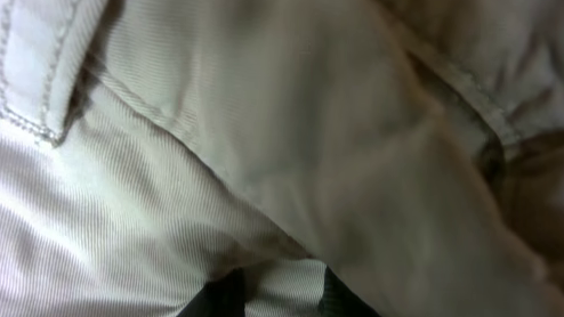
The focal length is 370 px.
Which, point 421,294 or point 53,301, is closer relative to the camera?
point 421,294

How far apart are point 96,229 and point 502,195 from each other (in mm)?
93

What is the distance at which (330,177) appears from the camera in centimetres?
7.7

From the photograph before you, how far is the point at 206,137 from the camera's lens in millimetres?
81

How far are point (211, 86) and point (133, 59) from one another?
18 millimetres

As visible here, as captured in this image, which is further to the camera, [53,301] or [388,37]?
[53,301]

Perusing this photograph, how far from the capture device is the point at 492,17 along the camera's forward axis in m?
0.069

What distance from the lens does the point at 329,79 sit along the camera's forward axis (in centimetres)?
7.4

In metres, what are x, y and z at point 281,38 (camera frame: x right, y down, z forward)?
(0.000, -0.024, 0.073)

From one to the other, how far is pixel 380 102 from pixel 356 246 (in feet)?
0.101

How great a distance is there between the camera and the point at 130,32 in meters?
0.077

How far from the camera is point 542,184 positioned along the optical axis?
77 millimetres

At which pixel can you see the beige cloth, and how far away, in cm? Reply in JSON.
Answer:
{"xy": [266, 115], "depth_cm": 7.6}

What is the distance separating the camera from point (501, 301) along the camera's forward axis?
0.075 m

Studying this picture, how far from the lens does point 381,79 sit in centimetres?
7.3

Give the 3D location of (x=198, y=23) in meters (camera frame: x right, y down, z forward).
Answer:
(-0.017, -0.028, 0.075)

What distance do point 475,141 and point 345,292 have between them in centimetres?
4.1
